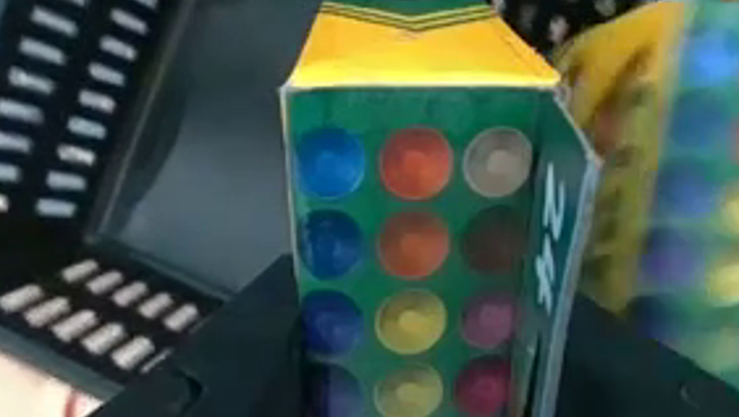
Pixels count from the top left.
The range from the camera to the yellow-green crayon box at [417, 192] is 3.4 inches.
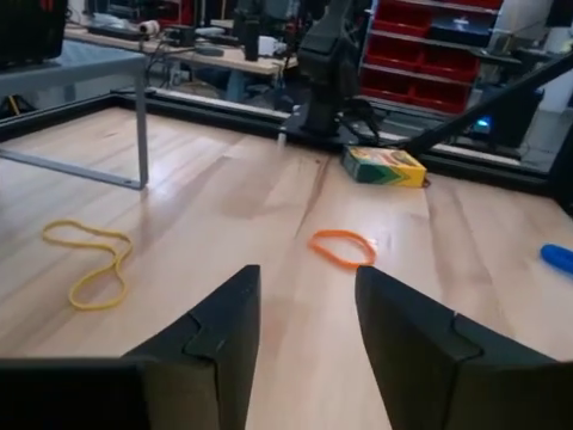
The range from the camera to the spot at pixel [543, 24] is 132.9 inches.
